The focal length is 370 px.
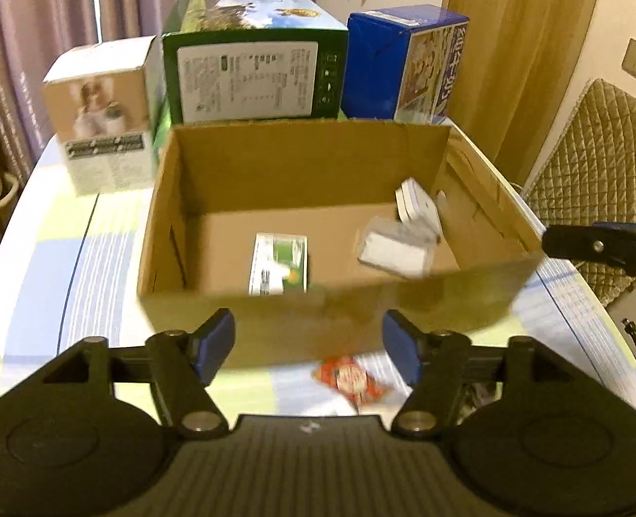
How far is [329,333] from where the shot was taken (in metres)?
0.29

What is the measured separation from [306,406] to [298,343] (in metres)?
0.07

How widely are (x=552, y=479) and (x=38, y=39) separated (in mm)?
1638

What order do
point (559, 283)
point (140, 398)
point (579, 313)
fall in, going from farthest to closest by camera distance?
point (559, 283) → point (579, 313) → point (140, 398)

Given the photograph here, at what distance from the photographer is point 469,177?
394 mm

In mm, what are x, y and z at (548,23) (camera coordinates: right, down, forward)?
(564, -546, 617)

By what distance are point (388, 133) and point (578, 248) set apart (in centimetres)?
29.0

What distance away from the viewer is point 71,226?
41.2 centimetres

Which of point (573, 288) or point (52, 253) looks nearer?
point (52, 253)

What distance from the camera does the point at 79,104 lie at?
34.5cm

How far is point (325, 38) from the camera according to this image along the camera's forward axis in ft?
1.14

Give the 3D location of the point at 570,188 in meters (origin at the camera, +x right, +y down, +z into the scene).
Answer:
(0.683, -0.174, 0.810)

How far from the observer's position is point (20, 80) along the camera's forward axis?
38.01 inches

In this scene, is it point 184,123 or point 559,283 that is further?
point 559,283

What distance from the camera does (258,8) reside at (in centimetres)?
38.2

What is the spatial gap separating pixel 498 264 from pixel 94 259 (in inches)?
16.91

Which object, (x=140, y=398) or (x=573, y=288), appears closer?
(x=140, y=398)

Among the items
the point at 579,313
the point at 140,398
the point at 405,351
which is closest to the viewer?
the point at 405,351

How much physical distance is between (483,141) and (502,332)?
64.6cm

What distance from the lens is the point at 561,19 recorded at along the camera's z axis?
614 millimetres

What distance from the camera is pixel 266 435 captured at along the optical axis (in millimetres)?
59

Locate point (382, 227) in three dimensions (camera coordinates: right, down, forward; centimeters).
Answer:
(8.3, -3.9, 46.6)

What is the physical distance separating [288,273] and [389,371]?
14.1 cm
